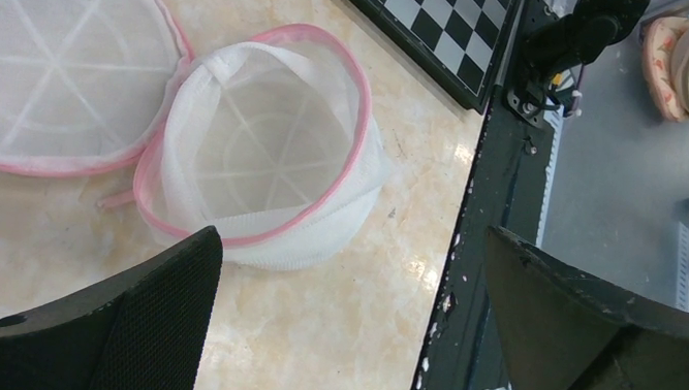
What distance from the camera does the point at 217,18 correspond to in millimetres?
352

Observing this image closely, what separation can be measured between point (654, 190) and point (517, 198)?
0.362 m

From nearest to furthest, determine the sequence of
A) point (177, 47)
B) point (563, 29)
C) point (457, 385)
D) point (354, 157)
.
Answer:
1. point (354, 157)
2. point (177, 47)
3. point (457, 385)
4. point (563, 29)

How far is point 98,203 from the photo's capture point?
0.289 metres

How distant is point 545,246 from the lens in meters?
0.532

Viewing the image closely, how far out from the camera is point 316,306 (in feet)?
1.189

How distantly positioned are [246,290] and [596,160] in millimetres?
536

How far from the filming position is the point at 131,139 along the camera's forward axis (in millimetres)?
305

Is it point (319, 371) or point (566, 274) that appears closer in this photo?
point (566, 274)

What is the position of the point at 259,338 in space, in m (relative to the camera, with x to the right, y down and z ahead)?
(-0.063, 0.106, 0.334)

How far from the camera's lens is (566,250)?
554 millimetres

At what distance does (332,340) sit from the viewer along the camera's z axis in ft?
1.199

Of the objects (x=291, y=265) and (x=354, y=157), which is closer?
(x=354, y=157)

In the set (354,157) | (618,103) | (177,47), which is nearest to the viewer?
(354,157)

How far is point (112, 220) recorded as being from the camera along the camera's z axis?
29.2 cm

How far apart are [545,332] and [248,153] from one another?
0.930 feet

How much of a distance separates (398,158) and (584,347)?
35.5cm

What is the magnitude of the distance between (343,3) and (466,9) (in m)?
0.156

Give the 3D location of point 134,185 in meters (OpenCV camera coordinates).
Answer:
(-0.121, -0.006, 0.260)

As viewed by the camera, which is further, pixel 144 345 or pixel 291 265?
pixel 291 265

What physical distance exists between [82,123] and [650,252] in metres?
0.756

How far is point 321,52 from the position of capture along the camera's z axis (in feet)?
1.024

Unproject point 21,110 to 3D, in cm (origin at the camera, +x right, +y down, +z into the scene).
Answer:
(-19.8, -5.2, 27.3)
